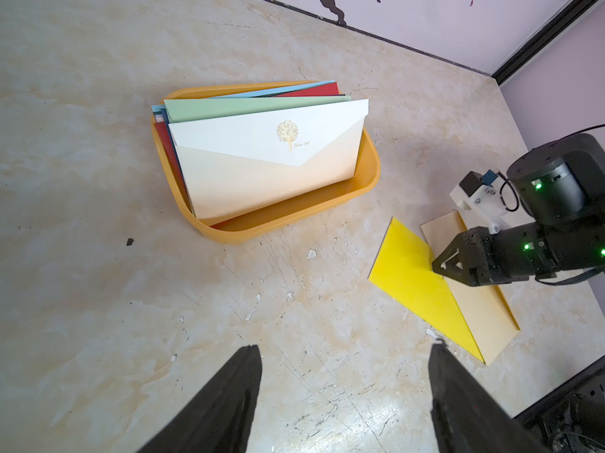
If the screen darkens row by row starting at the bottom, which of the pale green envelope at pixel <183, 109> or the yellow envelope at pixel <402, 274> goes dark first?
The yellow envelope.
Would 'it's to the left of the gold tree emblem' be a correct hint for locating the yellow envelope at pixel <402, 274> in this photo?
No.
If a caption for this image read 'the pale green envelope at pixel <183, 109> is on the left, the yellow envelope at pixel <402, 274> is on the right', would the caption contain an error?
No.
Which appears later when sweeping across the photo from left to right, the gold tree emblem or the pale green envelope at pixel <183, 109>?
The gold tree emblem.
